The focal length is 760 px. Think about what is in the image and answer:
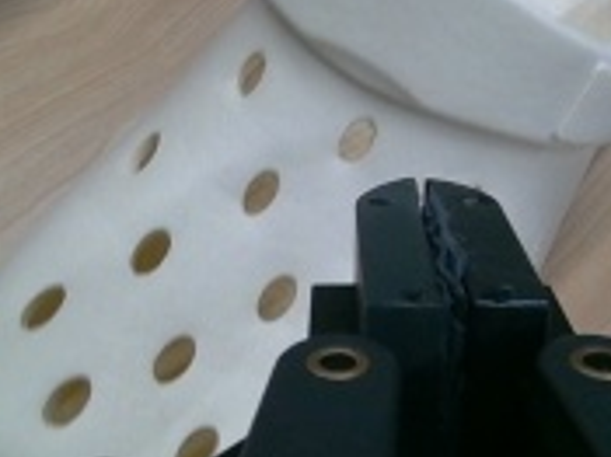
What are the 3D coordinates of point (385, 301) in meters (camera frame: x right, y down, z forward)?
(0.009, 0.008, 0.081)

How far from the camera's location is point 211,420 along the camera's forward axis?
5.26 inches

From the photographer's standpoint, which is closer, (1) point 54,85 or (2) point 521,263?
(2) point 521,263

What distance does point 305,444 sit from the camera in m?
0.064

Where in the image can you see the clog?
(305, 218)

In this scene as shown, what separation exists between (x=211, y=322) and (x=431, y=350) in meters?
0.070

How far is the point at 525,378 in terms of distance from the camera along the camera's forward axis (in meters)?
0.081

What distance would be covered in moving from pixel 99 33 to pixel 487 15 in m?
0.139

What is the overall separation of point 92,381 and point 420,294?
84mm

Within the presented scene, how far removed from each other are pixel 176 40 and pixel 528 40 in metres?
0.130

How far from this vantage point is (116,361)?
0.146 metres

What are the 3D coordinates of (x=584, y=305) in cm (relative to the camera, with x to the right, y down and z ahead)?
(8.4, 2.3, 22.4)

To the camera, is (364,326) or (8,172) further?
(8,172)

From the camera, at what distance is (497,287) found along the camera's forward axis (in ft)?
0.269

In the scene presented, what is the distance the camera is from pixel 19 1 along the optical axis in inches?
9.40

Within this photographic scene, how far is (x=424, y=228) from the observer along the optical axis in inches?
3.91

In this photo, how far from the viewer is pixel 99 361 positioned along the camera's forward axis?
0.147 m
